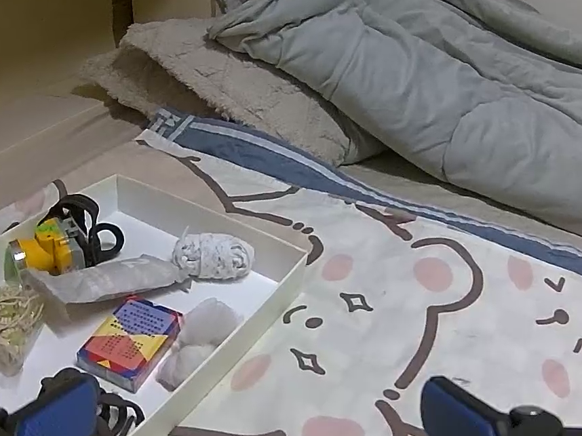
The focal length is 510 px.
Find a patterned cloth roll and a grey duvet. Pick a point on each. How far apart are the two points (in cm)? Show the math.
Patterned cloth roll: pixel (215, 258), depth ≈ 50.9 cm
Grey duvet: pixel (490, 78), depth ≈ 72.8 cm
Offset in the image plane ≈ 50.9 cm
Depth offset = 72.8 − 50.9 = 21.9 cm
Distance = √(offset in the image plane² + depth offset²) = √(50.9² + 21.9²) = 55.4 cm
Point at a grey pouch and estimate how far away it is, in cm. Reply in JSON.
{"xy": [110, 285], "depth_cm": 45.3}
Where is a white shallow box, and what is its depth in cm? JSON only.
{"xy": [293, 261], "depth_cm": 51.1}
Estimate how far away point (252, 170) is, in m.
0.687
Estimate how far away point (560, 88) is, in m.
0.685
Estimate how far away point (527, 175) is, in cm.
63.5
